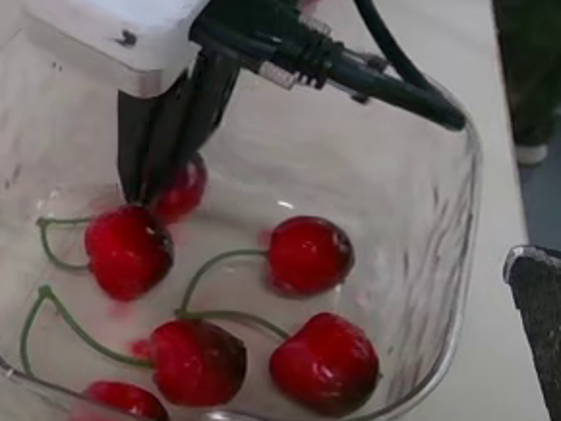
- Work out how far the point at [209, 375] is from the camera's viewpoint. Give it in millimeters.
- around 224 millimeters
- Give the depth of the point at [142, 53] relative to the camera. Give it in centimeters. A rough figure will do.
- around 15 centimeters
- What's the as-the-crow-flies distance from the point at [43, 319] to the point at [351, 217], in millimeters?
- around 124 millimeters
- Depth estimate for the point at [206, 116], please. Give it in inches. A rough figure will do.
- around 10 inches
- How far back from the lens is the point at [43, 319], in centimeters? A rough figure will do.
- around 24 centimeters
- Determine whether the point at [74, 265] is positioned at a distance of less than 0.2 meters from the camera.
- no
